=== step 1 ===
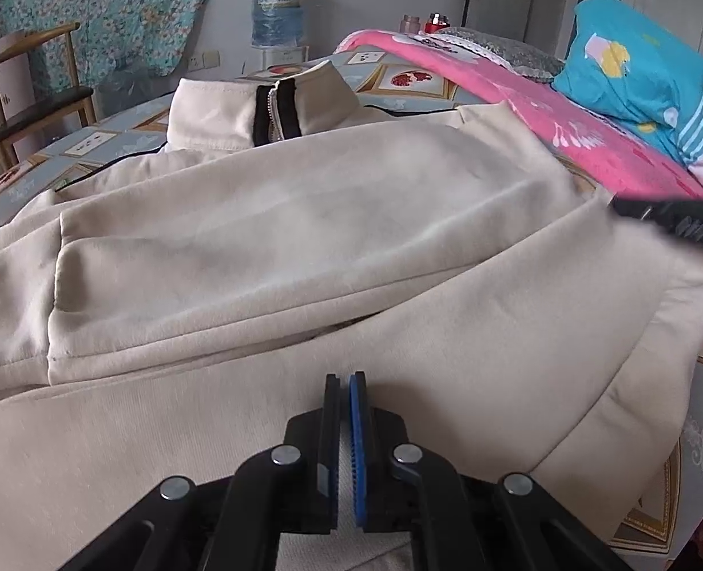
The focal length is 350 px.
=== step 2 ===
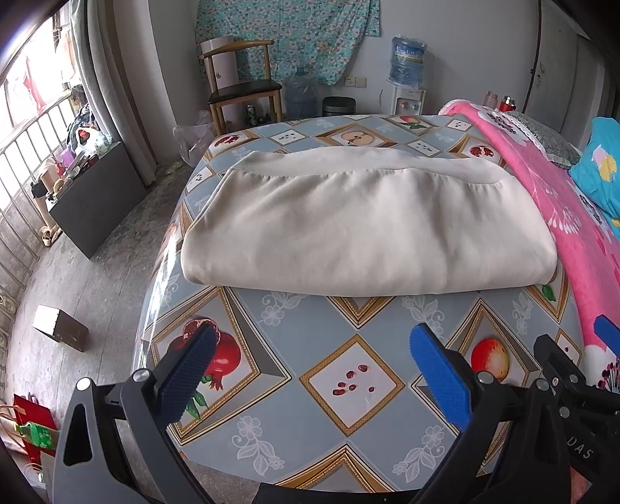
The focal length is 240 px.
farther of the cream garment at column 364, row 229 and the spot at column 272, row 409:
The cream garment at column 364, row 229.
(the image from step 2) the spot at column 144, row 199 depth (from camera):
1.14 m.
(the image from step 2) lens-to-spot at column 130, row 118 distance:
0.94 m.
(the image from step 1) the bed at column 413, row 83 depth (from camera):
0.42 m.
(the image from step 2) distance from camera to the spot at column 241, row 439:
0.14 m.
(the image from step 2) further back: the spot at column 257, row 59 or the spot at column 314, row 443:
The spot at column 257, row 59.
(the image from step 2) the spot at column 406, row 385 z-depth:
0.16 m.
